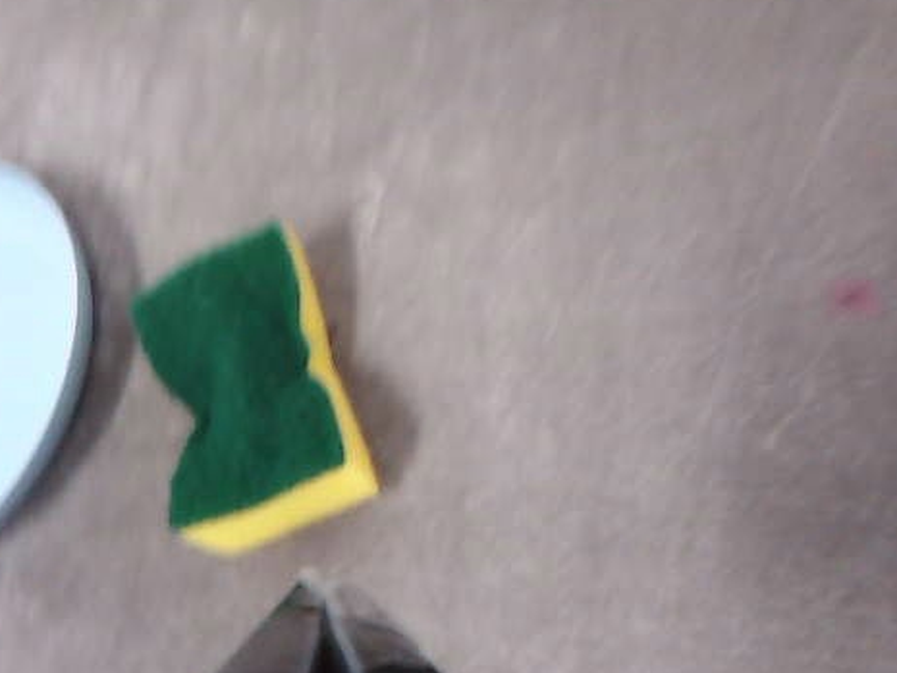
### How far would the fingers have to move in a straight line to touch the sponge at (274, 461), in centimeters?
13.7 cm

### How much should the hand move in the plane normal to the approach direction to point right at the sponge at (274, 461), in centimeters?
1.5 cm left and 3.4 cm down

